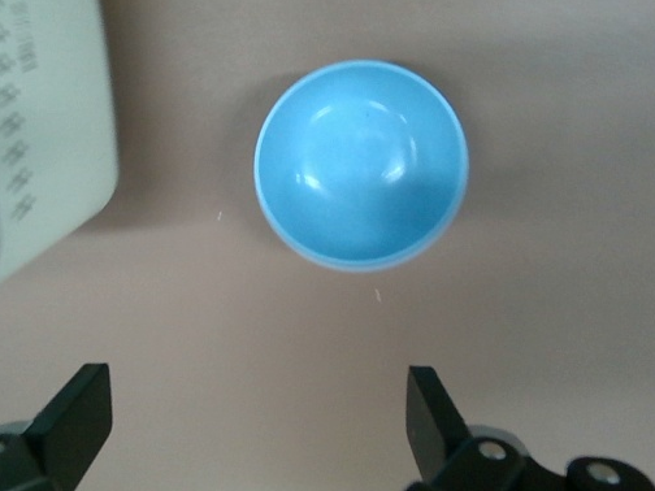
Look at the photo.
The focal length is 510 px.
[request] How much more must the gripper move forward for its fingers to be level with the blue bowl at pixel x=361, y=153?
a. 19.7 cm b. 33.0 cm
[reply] a
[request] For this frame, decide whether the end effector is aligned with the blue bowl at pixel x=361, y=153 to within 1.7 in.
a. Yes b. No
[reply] b
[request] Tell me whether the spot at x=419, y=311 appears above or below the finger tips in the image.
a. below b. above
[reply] b
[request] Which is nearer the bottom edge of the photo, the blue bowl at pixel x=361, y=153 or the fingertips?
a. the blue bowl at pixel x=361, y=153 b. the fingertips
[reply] b
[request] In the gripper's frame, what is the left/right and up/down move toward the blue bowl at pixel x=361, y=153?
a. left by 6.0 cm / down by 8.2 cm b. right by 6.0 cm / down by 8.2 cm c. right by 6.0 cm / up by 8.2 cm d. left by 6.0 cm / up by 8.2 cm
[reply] c
